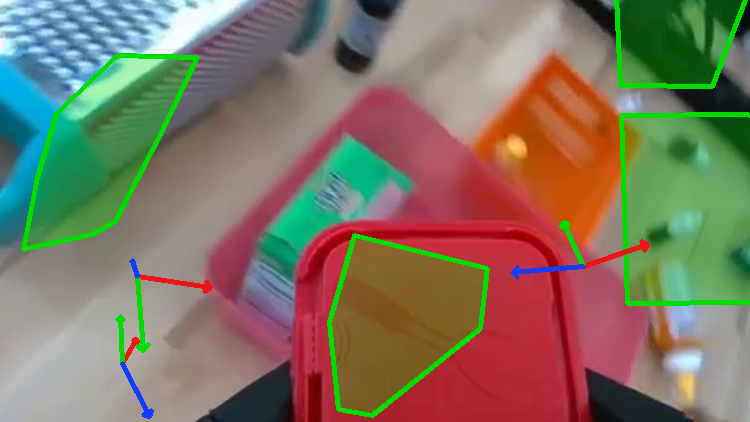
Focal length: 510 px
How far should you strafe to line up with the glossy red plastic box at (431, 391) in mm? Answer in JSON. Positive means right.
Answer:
{"right_mm": -3}
